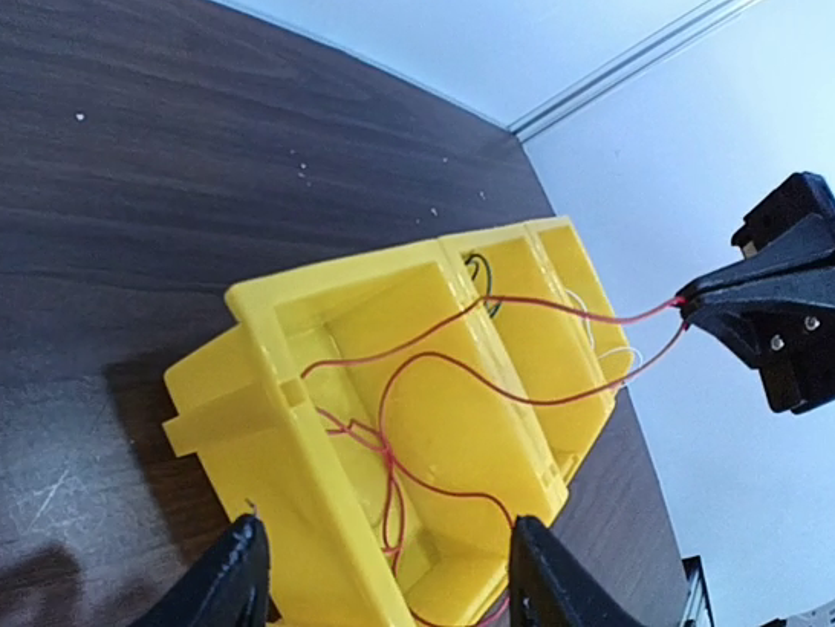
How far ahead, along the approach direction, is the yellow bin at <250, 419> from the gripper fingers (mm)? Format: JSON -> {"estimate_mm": 54}
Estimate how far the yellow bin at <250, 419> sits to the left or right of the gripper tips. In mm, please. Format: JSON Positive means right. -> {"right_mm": -42}
